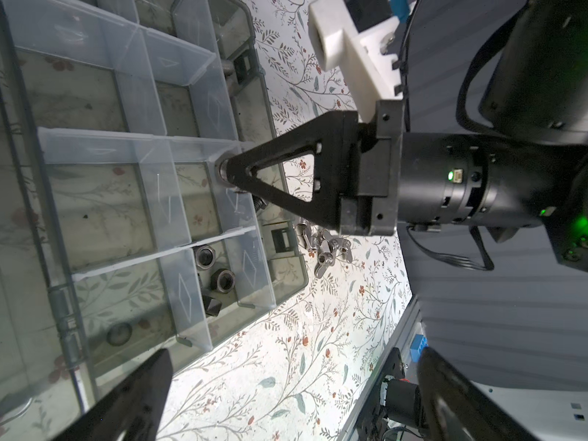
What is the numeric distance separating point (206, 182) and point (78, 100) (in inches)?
4.36

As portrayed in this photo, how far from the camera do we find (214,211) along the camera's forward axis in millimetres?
257

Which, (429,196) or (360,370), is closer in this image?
(429,196)

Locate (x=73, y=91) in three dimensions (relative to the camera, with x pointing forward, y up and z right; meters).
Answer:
(0.183, 0.090, -0.163)

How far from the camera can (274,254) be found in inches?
11.72

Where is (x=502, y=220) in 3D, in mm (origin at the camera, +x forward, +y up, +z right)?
(153, 0, 129)

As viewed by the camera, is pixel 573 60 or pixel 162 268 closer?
pixel 573 60

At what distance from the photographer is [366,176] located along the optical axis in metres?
0.132

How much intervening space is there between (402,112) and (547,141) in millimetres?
74

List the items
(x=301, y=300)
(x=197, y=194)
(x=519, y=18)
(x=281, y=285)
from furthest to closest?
(x=301, y=300), (x=281, y=285), (x=197, y=194), (x=519, y=18)

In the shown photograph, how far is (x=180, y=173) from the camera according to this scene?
23.6 centimetres

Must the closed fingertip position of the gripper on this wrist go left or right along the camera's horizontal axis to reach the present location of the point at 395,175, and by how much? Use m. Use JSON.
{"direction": "right", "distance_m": 0.054}

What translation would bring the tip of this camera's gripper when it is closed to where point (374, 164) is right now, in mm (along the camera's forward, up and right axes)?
(37, 79, 44)

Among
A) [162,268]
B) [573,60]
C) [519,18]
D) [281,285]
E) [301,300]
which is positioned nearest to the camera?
[573,60]

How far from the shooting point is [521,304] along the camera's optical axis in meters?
0.562

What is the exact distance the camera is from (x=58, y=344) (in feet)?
0.523

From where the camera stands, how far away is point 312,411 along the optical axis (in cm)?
32.7

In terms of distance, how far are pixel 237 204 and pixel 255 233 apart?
3.3 centimetres

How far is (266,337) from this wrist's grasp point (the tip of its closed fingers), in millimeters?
209

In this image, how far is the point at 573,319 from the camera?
513 millimetres

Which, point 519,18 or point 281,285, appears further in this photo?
point 281,285

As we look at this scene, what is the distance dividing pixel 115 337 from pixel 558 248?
29.6 cm

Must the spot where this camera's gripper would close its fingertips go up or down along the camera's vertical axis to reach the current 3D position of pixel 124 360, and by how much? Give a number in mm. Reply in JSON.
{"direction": "down", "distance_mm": 47}

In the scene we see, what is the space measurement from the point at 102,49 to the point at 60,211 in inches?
4.46

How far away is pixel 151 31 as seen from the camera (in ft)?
0.580

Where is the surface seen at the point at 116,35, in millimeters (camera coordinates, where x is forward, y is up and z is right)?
(172, 120, -123)

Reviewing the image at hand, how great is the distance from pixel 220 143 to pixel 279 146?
7.2cm
